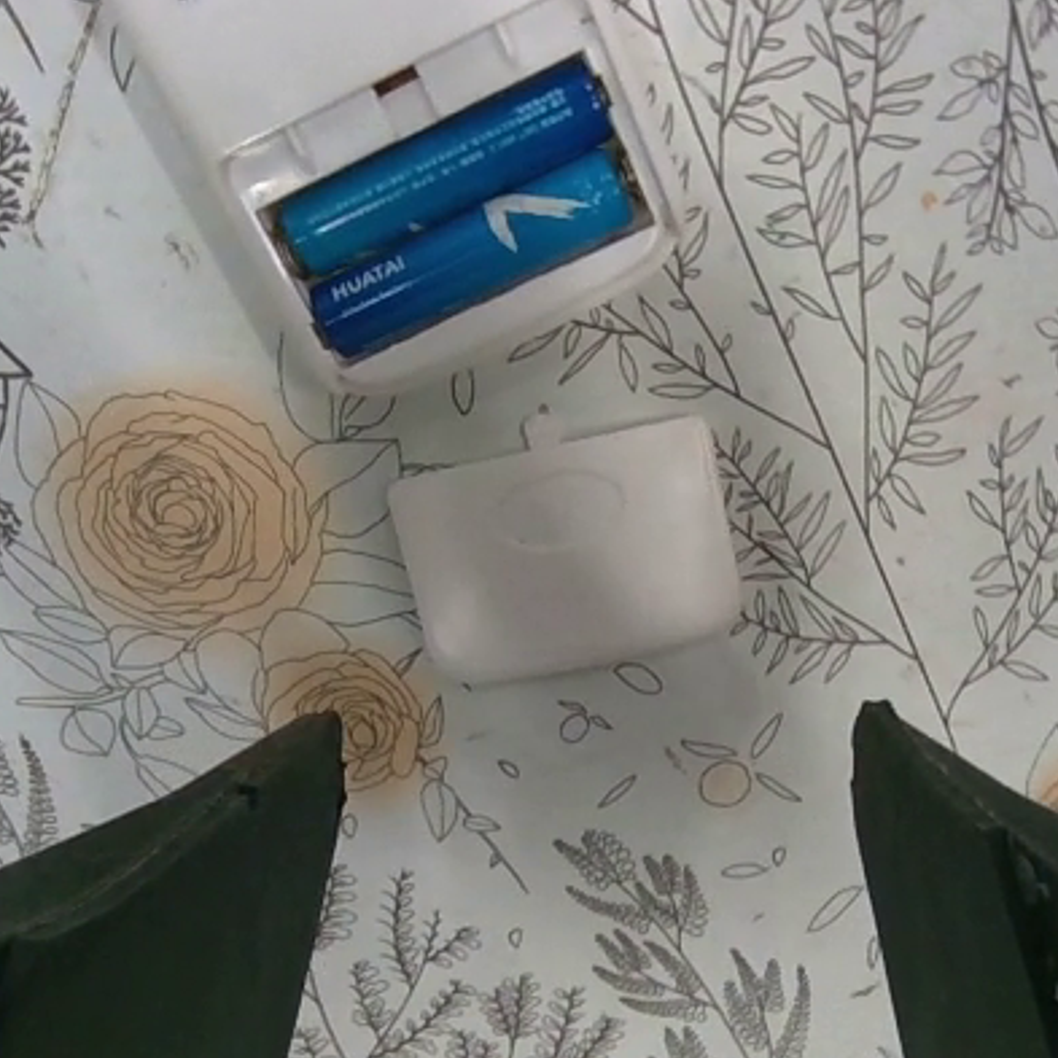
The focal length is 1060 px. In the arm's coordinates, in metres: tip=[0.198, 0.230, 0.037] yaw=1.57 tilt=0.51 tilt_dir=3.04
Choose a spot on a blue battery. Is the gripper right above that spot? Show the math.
Blue battery: pixel (547, 117)
Going straight down, the gripper lands at: (591, 663)
Gap right in the picture ≈ -0.006 m
Gap up in the picture ≈ 0.080 m
Picture right, in the arm's axes = (cos(yaw), sin(yaw)) = (cos(1.57), sin(1.57)) = (0.001, 1.000)
Picture up, in the arm's axes = (-sin(yaw), cos(yaw)) = (-1.000, 0.001)
Move = gap right × picture right + gap up × picture up = -0.006 × (0.001, 1.000) + 0.080 × (-1.000, 0.001) = (-0.080, -0.006) m
Target = tip + move = (0.198, 0.230) + (-0.080, -0.006) = (0.118, 0.224) m
Length of the move = √((-0.080)² + (-0.006)²) = 0.080 m
Lined up (within 0.02 m)? 0.080 ≥ 0.02, so no
